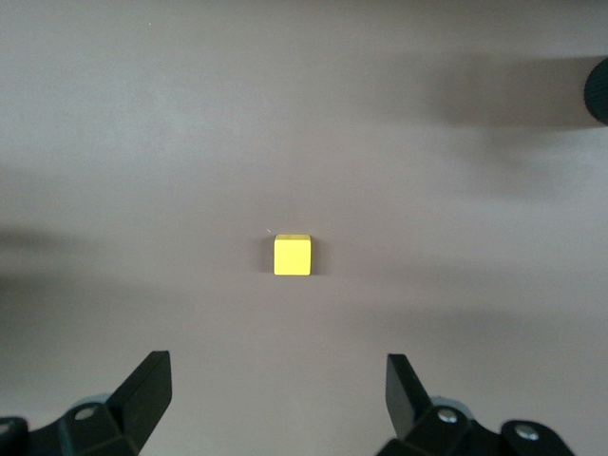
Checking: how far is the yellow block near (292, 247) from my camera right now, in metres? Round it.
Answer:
0.50 metres
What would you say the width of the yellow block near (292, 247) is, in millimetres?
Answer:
49 millimetres
